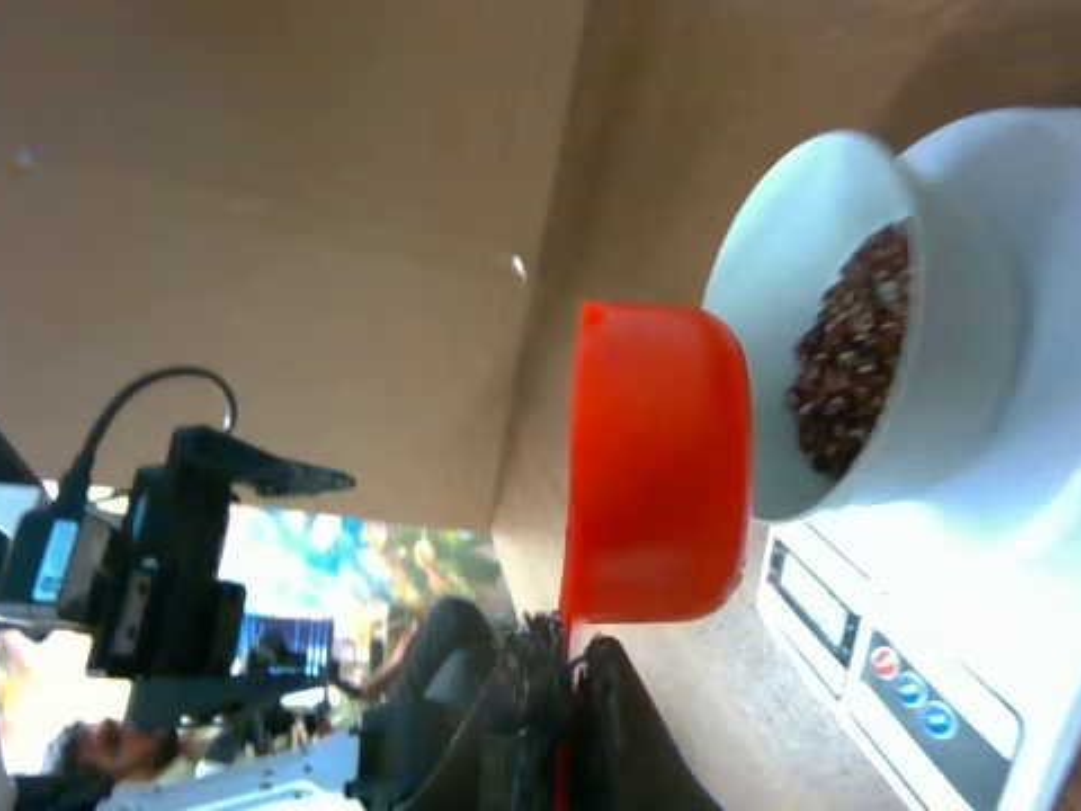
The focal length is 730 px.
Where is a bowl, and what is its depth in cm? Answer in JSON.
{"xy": [841, 190], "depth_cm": 23.9}
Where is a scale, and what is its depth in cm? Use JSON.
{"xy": [956, 598], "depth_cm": 22.7}
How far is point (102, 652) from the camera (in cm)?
32.7
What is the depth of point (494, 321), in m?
1.035
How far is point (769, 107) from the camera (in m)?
0.438
